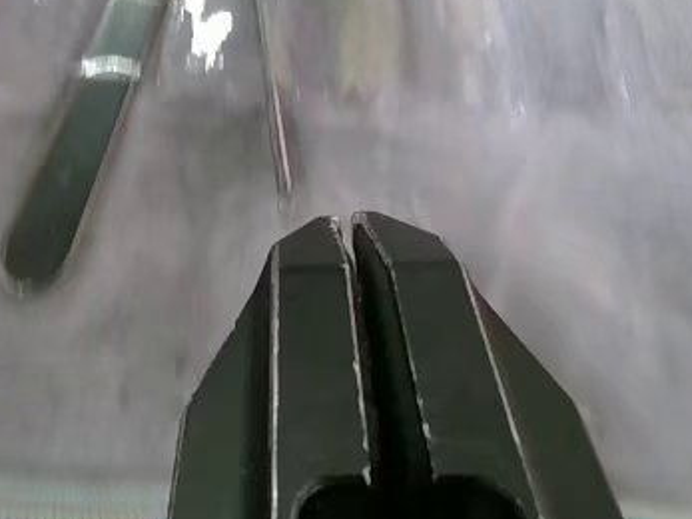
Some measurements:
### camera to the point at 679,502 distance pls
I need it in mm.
Its depth is about 114 millimetres.

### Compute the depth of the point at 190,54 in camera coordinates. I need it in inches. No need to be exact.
About 6 inches from the camera.

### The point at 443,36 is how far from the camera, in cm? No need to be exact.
Somewhere near 15 centimetres.

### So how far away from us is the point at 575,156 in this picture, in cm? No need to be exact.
14 centimetres.

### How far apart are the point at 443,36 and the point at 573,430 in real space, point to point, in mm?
roughly 101 millimetres

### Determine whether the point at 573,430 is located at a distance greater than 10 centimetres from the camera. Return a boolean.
false

